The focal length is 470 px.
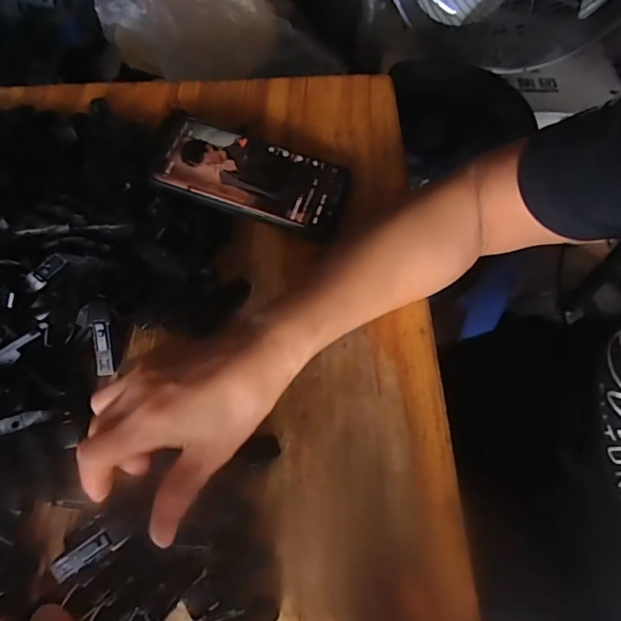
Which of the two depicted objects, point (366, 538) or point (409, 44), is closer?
point (366, 538)

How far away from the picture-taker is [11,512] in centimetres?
28.7

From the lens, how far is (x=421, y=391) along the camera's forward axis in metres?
0.318

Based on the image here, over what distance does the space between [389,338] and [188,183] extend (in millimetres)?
207

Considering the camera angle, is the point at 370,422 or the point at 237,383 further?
the point at 370,422

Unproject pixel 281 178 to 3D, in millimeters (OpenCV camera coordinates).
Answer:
(-26, -115, 395)

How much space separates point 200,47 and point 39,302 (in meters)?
0.651

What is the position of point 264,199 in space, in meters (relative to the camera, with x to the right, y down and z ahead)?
(-0.039, -0.094, 0.382)

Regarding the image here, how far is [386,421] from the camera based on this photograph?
312mm

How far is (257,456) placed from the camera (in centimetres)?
30.2

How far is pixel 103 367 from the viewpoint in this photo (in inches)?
13.14

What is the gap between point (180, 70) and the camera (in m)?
0.801

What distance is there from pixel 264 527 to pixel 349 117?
36.6 cm

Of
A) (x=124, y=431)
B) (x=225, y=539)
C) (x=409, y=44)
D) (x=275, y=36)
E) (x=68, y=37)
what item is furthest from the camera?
(x=68, y=37)

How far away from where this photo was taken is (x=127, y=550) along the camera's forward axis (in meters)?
0.276

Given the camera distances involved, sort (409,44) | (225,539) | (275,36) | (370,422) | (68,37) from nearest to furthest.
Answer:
(225,539)
(370,422)
(409,44)
(275,36)
(68,37)

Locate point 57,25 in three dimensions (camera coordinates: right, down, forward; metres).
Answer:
(-0.569, -0.641, 0.999)

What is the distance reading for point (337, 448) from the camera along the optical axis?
31.0 centimetres

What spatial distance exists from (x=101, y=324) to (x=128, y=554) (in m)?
0.146

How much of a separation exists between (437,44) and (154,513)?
2.967 feet

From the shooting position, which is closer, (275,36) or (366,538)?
(366,538)

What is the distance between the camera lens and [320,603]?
0.275 metres

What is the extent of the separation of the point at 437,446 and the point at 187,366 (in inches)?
6.57
